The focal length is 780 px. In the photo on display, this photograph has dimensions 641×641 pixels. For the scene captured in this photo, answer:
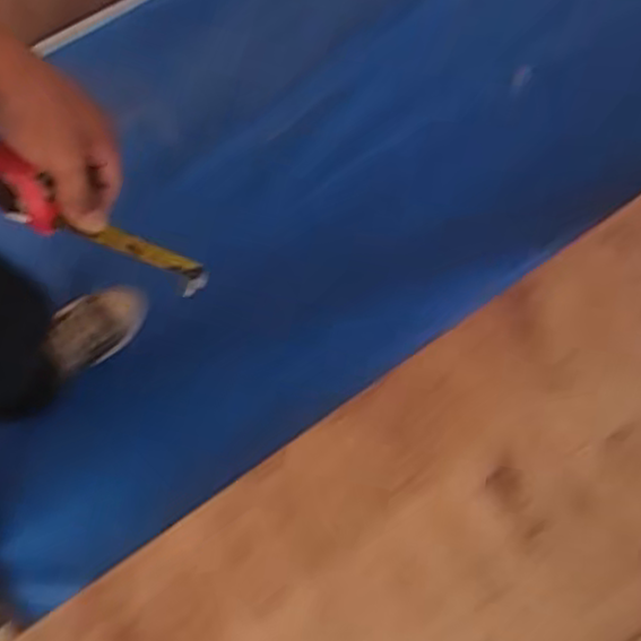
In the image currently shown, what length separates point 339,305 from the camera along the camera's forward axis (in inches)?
49.77

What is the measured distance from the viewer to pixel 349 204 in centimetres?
136.2

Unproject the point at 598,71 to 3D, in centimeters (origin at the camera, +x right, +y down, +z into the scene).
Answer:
(54.3, -49.5, 156.1)

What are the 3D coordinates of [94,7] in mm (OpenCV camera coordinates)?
(-402, -558, 1292)

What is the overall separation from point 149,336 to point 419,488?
73.9 cm

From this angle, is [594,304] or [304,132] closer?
[594,304]

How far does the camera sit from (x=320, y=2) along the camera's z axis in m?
1.476

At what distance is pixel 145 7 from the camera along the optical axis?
1375mm

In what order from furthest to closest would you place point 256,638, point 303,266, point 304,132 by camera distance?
point 304,132 → point 303,266 → point 256,638

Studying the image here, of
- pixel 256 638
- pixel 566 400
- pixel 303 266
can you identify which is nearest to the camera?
pixel 256 638

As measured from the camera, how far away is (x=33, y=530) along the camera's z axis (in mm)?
1163

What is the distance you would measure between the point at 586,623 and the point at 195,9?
125.3 cm

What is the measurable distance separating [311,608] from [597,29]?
1.357 metres

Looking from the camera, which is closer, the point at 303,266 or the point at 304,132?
the point at 303,266

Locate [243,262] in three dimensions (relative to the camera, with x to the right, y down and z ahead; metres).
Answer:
(-0.128, -0.096, 1.261)

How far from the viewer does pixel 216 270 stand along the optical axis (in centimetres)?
124.2

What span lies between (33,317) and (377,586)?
0.487 m

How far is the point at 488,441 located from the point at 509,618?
0.386ft

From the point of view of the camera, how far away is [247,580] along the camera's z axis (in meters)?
0.567

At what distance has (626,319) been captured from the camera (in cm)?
63.2

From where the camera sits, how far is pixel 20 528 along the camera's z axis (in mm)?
1164

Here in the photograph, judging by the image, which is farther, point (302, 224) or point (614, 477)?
point (302, 224)

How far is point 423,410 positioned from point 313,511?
110 mm
